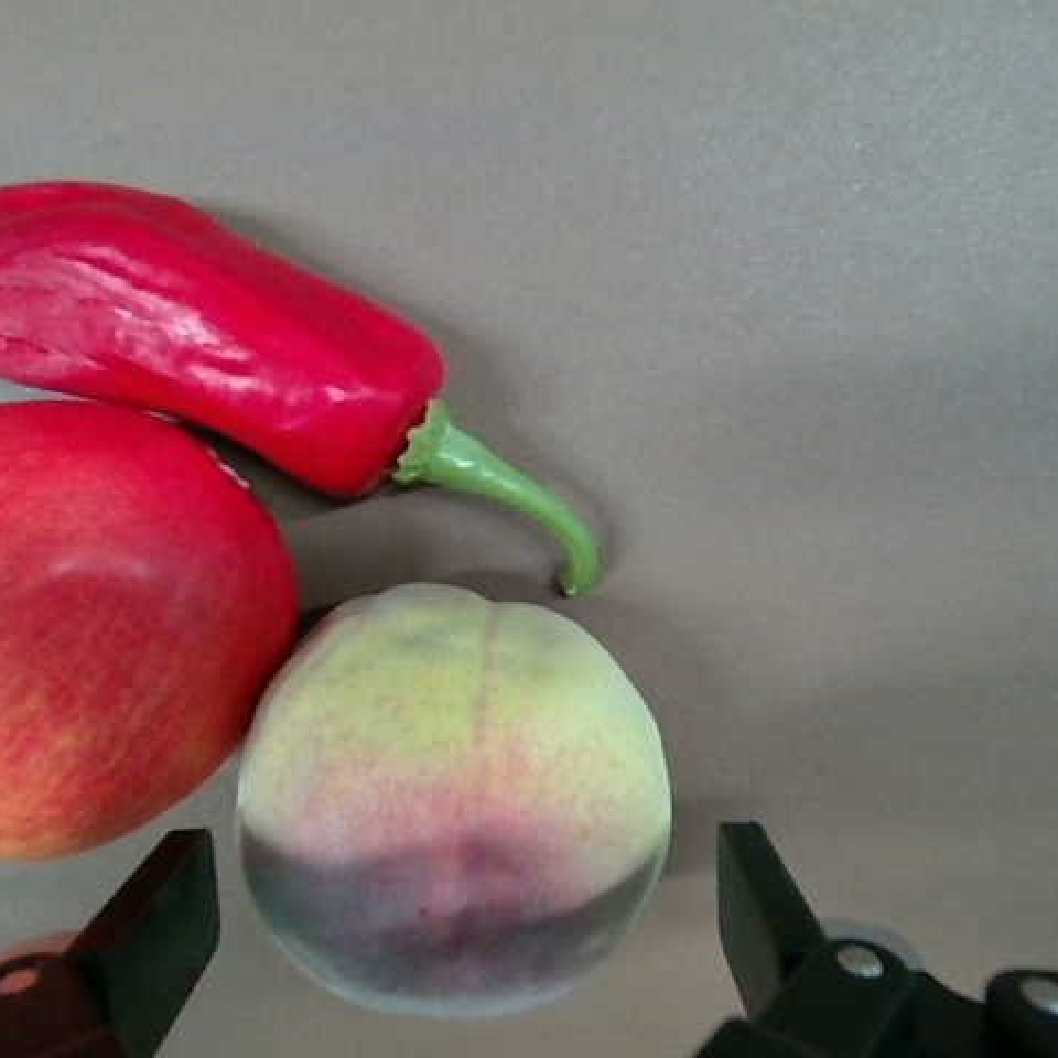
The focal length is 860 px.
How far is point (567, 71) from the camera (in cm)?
16.7
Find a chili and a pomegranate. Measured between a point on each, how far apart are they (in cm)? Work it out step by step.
Chili: at (102, 292), depth ≈ 14.1 cm
Pomegranate: at (58, 594), depth ≈ 11.8 cm
Offset across the image ≈ 4.9 cm
Depth offset = 14.1 − 11.8 = 2.3 cm
Total distance = √(offset across the image² + depth offset²) = √(4.9² + 2.3²) = 5.4 cm
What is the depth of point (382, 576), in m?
0.184
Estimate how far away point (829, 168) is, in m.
0.168
